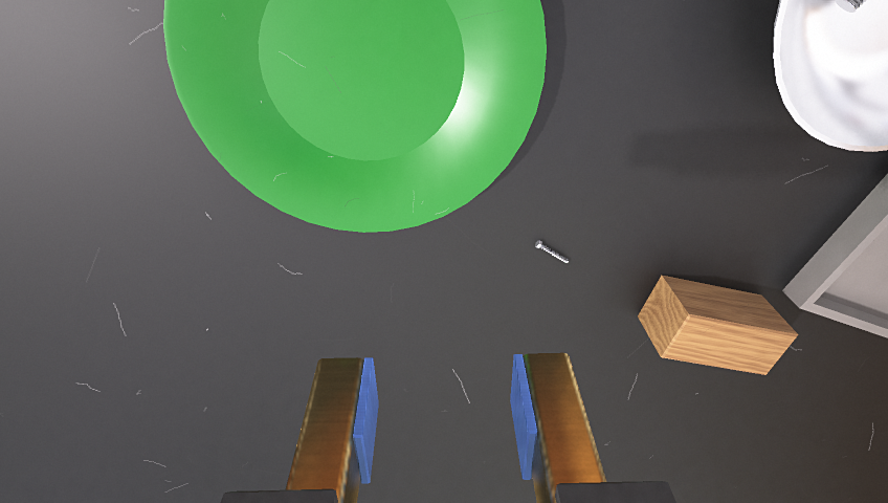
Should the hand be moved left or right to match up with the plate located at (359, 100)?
Left.

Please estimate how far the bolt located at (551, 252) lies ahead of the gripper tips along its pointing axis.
7.1 inches.

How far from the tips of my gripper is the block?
9.9 inches.

